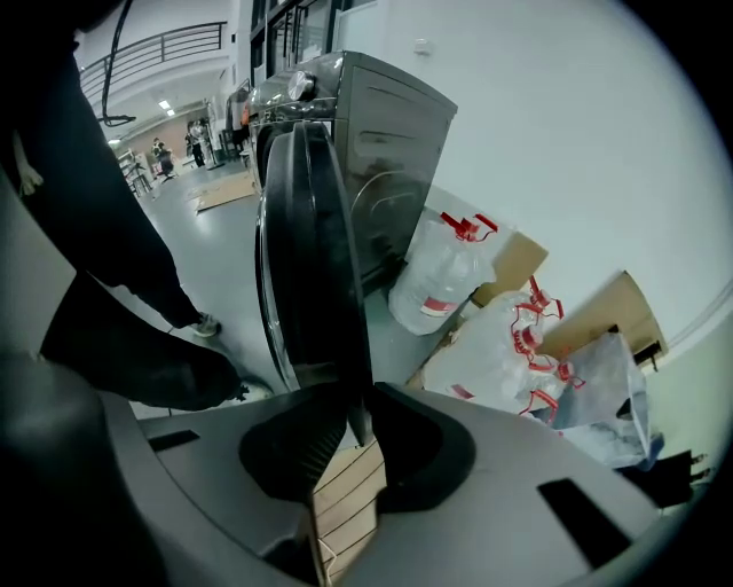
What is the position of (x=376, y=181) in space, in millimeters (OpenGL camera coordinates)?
(36, 294, -397)

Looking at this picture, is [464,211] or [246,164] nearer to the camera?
[464,211]

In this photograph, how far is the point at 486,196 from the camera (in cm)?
68.5

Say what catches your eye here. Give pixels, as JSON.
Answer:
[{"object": "washing machine door", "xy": [304, 265]}]

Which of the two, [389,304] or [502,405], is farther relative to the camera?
[389,304]

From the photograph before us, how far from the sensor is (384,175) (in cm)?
39.9

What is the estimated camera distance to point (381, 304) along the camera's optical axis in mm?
863

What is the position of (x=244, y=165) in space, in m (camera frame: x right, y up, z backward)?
(-2.177, 2.419, -2.394)

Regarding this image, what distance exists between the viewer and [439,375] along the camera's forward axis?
2.001 ft

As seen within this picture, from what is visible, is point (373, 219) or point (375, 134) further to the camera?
point (373, 219)

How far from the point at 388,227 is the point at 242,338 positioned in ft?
2.594

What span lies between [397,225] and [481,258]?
1.051ft

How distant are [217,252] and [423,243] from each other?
4.289 feet

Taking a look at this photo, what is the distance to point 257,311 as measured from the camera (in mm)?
780

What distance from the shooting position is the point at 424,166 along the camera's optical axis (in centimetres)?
48.4

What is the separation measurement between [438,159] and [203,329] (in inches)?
47.42

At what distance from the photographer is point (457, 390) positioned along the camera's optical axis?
0.512m

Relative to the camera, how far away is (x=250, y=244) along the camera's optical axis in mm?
1050
